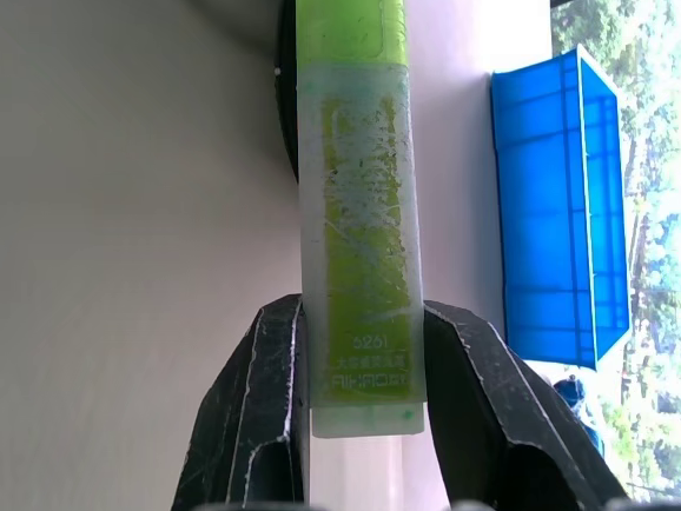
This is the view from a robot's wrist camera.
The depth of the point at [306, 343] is 3 inches.
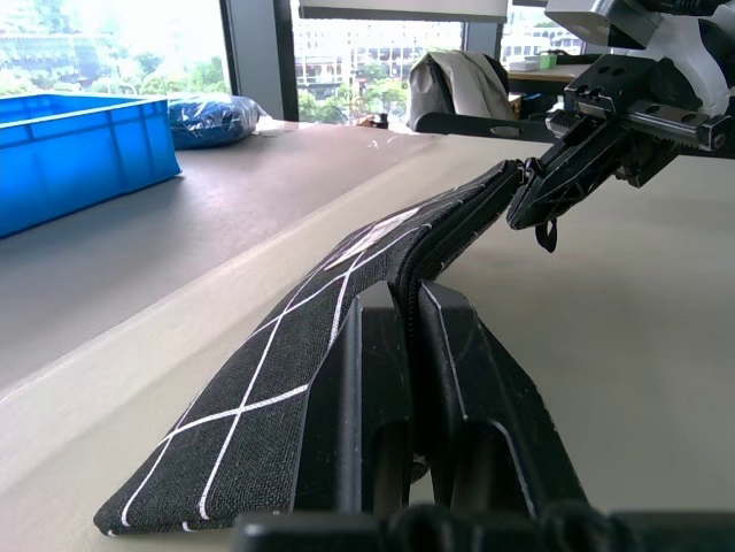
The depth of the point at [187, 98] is 25 inches.
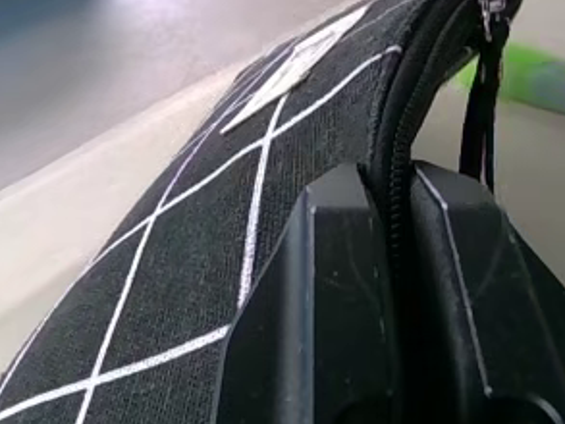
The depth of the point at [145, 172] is 11 inches.
